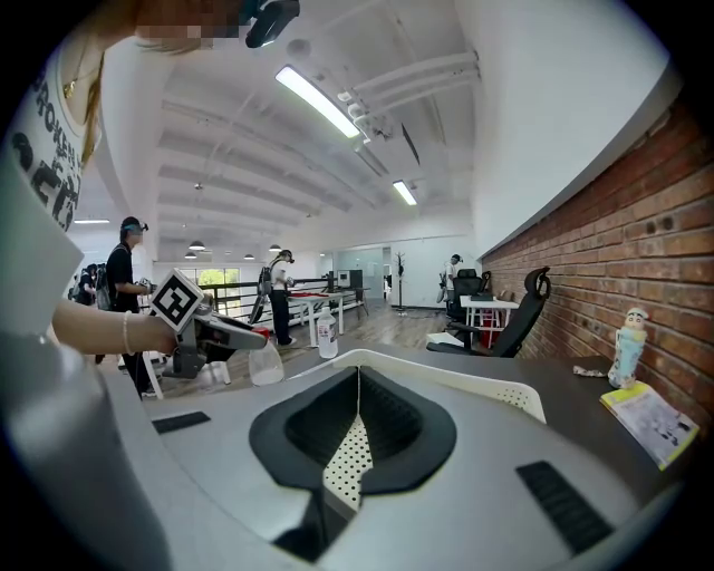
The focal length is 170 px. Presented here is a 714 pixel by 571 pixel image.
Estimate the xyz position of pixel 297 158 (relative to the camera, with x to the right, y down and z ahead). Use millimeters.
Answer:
(-1213, -2418, 2705)

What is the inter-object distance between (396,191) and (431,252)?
199.3cm

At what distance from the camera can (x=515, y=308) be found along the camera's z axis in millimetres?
1264

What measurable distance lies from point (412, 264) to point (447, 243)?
1.172 m

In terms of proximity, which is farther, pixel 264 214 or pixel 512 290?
pixel 264 214

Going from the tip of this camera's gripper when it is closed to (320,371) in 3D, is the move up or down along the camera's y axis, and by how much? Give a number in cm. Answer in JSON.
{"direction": "down", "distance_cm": 11.8}

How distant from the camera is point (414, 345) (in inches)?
94.60

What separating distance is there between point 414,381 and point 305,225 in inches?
263.48

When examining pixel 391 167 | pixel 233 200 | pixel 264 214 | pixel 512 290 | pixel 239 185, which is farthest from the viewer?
pixel 264 214

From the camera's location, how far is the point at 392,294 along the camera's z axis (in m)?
5.117

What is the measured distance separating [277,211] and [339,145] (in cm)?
347.1

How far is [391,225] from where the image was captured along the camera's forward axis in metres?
5.078

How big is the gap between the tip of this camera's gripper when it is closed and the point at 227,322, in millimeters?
273

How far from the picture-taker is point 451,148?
2.156m

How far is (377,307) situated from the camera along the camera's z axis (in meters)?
5.457

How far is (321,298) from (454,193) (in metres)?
4.129

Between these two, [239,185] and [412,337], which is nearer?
[412,337]

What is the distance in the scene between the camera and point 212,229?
15.615 ft

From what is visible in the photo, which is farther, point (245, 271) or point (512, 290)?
point (245, 271)

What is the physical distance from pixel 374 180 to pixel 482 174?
2.598 m

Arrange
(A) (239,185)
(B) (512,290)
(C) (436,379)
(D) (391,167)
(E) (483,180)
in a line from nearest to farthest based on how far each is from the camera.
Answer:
(C) (436,379) < (B) (512,290) < (E) (483,180) < (D) (391,167) < (A) (239,185)

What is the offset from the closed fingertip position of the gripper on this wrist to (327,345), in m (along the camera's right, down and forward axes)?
(-0.119, 0.181, 0.512)

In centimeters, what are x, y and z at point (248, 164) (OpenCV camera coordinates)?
(-233.8, -250.2, 270.0)

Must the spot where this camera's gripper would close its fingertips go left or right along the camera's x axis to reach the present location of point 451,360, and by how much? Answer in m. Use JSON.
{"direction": "right", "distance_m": 0.338}

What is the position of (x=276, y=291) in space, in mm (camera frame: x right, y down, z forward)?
(-1390, 125, 2616)

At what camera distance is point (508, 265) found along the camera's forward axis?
1.680m

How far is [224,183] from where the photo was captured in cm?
305.5
